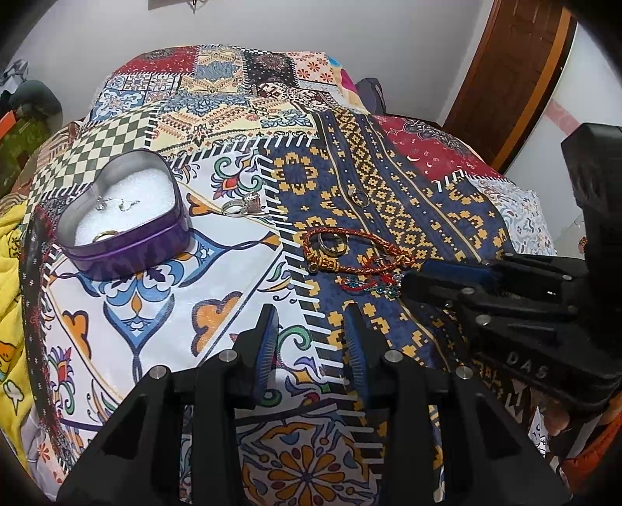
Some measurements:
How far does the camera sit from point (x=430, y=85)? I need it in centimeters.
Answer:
Roughly 142.8 cm.
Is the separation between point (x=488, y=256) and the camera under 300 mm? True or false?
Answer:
True.
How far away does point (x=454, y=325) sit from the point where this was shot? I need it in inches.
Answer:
It's roughly 5.2 in from the lens.
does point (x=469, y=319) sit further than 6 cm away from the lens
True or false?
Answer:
True.
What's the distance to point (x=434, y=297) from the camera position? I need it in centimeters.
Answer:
The camera is 12.0 cm from point (x=434, y=297).
